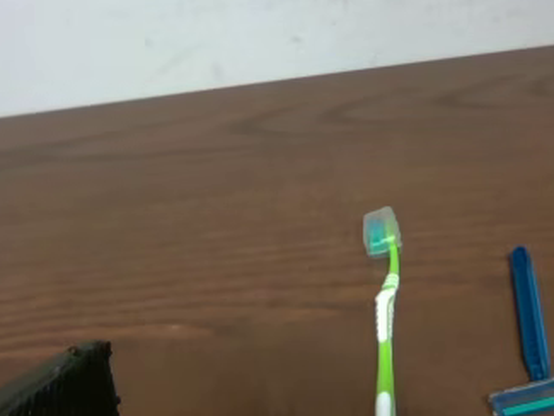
How far from the camera would you say the spot at <246, 229> is? Answer in a sentence.
Answer:
From the lens, the spot at <246, 229> is about 41.1 centimetres away.
Any idea how far the spot at <166, 302> is from the spot at <263, 324>? Answer in a sentence.
Answer:
distance from the spot at <166, 302> to the spot at <263, 324> is roughly 6.8 centimetres
What is the distance between the camera and the spot at <225, 345>? Answer in a sentence.
Answer:
The camera sees the spot at <225, 345> at a depth of 32.8 centimetres.
From the camera, how far is the spot at <251, 41>? Answer in a sentence.
Answer:
The spot at <251, 41> has a depth from the camera of 59.0 centimetres.
What's the depth of the spot at <345, 350> in this frame? Answer in a sentence.
Answer:
The camera is separated from the spot at <345, 350> by 30.7 centimetres.
How far into the scene is the spot at <166, 302>, counting from the camera? Answer in a sentence.
Answer:
Seen from the camera, the spot at <166, 302> lies at a depth of 36.5 centimetres.
i need the depth for the spot at <261, 75>
Answer in a sentence.
Answer:
The camera's distance to the spot at <261, 75> comes out to 61.3 centimetres.
